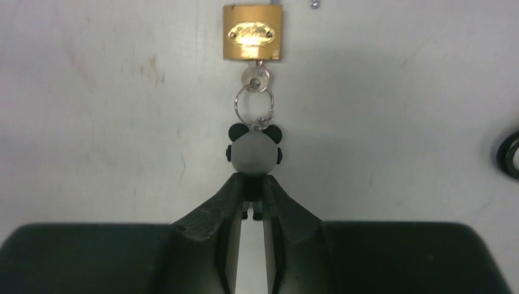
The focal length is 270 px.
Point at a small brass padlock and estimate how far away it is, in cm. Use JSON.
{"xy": [251, 21], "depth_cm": 13.0}
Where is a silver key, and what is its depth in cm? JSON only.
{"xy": [254, 76], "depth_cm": 14.7}
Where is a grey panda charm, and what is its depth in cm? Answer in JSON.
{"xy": [254, 154], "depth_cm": 14.1}
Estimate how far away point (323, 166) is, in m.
0.157
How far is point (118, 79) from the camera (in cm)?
15.6
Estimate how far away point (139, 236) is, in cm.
3.3
